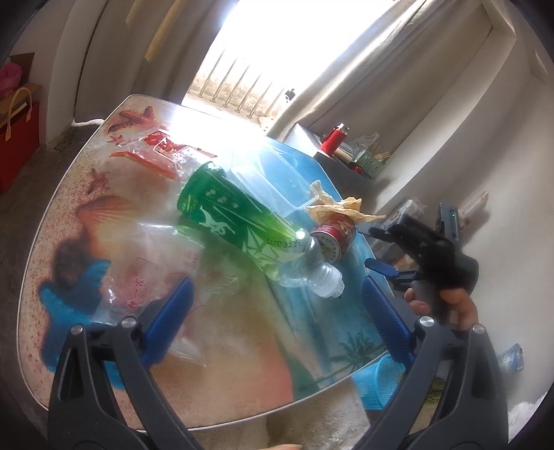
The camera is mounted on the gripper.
In camera-relative terms, what left/right, up/down and forward/back movement carries the green plastic bottle near (279, 247) to the position of the red can near (335, 233)?
=> Right: 3.0 inches; up: 0.4 inches; forward: 2.7 inches
Does the green plastic bottle measure under 4 inches across? Write 1 for yes and 0 for no.
=> 1
